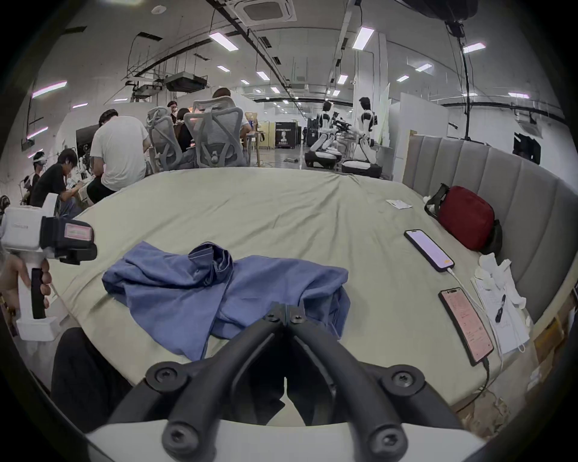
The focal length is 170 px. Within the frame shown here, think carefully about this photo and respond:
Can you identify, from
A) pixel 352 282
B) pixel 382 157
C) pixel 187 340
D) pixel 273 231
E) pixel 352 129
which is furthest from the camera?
pixel 382 157

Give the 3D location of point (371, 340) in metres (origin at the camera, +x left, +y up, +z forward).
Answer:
(-0.108, -0.143, 0.179)

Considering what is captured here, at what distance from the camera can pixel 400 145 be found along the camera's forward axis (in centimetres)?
230.1

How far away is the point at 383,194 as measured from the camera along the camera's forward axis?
695 mm

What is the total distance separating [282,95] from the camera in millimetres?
5703

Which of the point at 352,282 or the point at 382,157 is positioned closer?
the point at 352,282

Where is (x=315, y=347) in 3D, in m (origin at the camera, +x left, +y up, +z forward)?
(-0.012, -0.051, 0.064)

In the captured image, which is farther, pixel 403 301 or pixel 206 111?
pixel 206 111

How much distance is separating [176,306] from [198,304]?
0.120ft

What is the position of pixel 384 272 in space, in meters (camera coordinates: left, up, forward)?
(-0.182, -0.079, 0.289)

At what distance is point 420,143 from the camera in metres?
0.705

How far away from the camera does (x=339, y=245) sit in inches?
14.20

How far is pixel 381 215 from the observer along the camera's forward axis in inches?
19.73

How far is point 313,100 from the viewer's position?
18.227ft

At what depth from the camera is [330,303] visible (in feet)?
0.647

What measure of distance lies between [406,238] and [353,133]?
2.917 m

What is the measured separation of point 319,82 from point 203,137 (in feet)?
22.454

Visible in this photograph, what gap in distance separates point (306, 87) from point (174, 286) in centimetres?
801.1

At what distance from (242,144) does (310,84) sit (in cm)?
659.7

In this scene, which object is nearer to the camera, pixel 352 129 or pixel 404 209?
pixel 404 209

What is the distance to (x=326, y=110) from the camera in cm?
305.3

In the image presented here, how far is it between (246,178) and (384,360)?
860mm

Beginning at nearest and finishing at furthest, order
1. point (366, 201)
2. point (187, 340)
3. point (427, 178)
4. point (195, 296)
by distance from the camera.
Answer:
point (187, 340)
point (195, 296)
point (366, 201)
point (427, 178)
